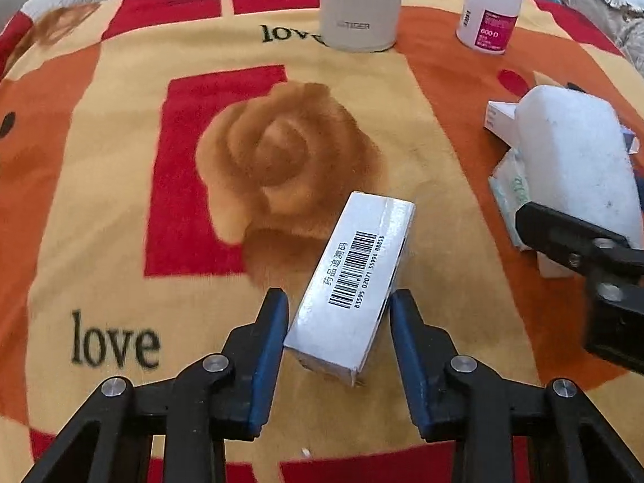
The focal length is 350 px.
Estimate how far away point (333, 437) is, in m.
0.120
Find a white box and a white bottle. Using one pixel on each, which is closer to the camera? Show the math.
White box: at (344, 300), depth ≈ 11.5 cm
White bottle: at (369, 3), depth ≈ 21.3 cm
Compare the depths: 11.5 < 21.3
Answer: white box
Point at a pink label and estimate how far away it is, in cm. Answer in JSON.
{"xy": [494, 31], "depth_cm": 24.2}
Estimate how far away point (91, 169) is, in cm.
17.9
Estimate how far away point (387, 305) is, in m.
0.117
